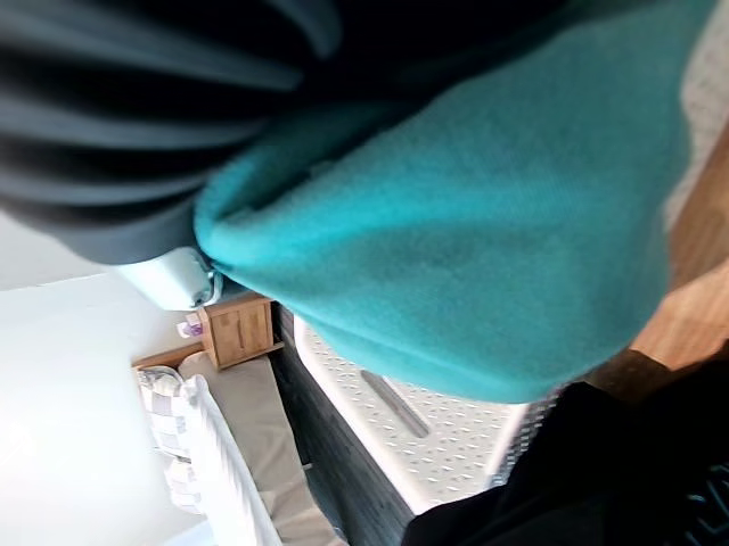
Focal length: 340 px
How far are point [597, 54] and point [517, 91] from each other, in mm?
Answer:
38 mm.
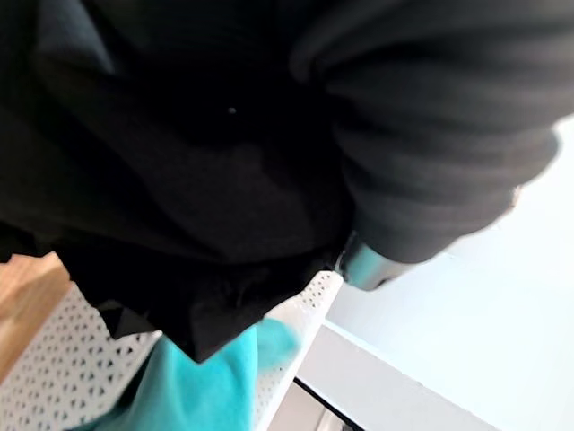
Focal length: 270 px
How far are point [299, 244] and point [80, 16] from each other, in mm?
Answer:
77 mm.
